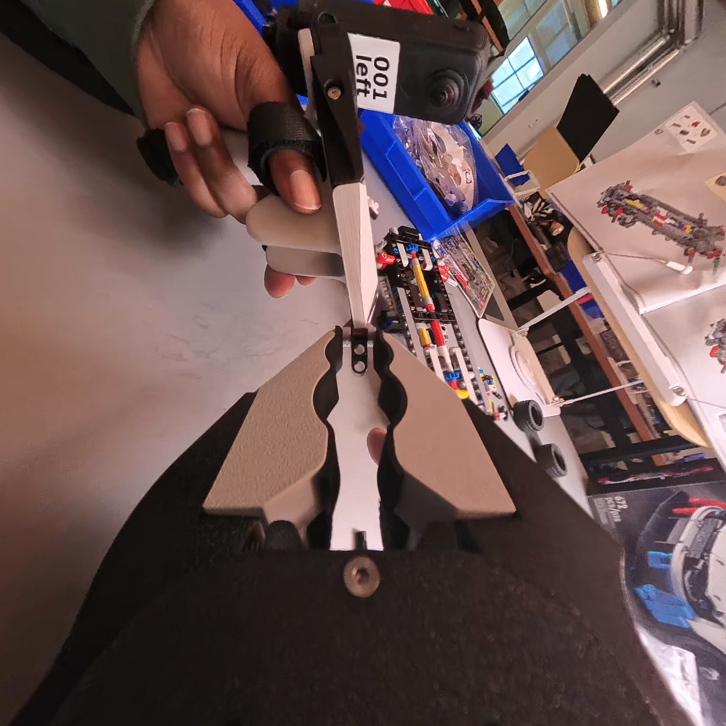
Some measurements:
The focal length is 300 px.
Measured from the camera, the surface at (x=473, y=415) is 9 cm away.
Weighing the surface at (x=217, y=479) against the surface at (x=241, y=607) for camera distance, the nearer is the surface at (x=241, y=607).
The surface at (x=193, y=689) sits 4 cm from the camera.
